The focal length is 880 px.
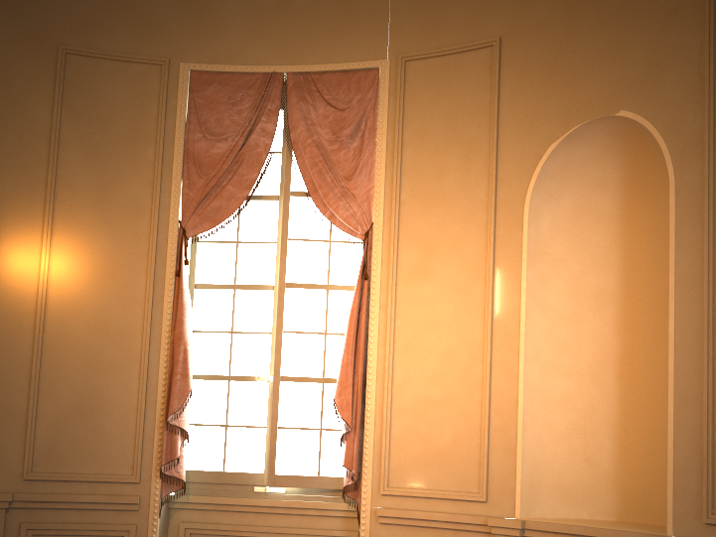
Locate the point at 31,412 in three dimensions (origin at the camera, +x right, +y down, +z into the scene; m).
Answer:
(-2.04, 0.90, 5.56)

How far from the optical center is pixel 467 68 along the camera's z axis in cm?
560

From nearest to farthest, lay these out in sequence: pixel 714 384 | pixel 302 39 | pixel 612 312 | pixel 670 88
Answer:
pixel 714 384, pixel 670 88, pixel 612 312, pixel 302 39

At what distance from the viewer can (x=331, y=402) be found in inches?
226

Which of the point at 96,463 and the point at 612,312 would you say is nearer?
the point at 612,312

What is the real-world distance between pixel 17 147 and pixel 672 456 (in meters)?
4.40

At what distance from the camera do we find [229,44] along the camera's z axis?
616cm

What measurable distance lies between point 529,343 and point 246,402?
1986 mm

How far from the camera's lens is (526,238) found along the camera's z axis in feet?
16.8

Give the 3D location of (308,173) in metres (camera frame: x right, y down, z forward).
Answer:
(-0.32, -0.62, 5.91)

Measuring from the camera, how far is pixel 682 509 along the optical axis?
4.13m

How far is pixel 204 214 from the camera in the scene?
233 inches

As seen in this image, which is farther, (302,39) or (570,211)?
(302,39)

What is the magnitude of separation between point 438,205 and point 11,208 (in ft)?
8.87

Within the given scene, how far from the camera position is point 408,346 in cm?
543

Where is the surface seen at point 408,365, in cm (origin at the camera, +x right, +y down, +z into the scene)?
(31, 60, 541)

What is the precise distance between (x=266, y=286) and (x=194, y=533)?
5.63 ft

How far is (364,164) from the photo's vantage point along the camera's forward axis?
5785mm

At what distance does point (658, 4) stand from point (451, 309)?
6.68ft

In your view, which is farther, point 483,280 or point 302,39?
point 302,39

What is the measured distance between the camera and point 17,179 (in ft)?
19.1

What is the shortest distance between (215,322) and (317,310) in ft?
2.37

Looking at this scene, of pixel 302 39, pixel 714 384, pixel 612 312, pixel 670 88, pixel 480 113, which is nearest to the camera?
pixel 714 384
